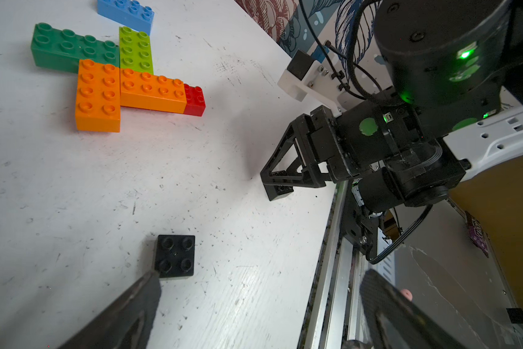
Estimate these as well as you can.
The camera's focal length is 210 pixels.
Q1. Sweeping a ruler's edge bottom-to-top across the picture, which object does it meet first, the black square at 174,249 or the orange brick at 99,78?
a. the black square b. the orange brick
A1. a

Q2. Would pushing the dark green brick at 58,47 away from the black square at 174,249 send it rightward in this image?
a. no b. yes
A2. a

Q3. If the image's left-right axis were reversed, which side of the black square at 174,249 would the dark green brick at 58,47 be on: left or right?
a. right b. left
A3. a

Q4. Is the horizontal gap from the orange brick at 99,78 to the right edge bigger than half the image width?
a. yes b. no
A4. a

